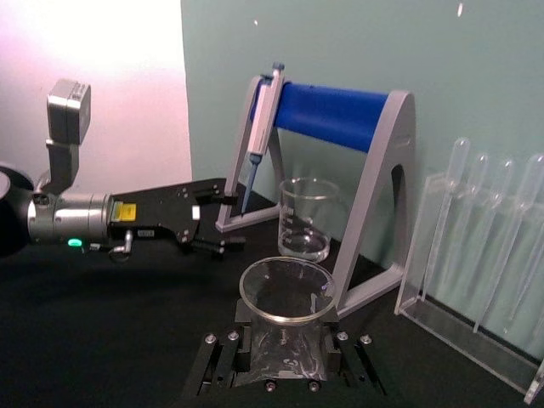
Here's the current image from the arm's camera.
**I'd like to know which is nearer the camera: the spot at (299, 370) or the spot at (166, 49).**
spot at (299, 370)

**I'd like to know which is nearer the camera: the spot at (447, 229) or the spot at (337, 193).**
spot at (447, 229)

**I'd like to know which is nearer the camera: the spot at (102, 66) or the spot at (395, 351).**
spot at (395, 351)

**The spot at (450, 130) — depth (mm)?**
404

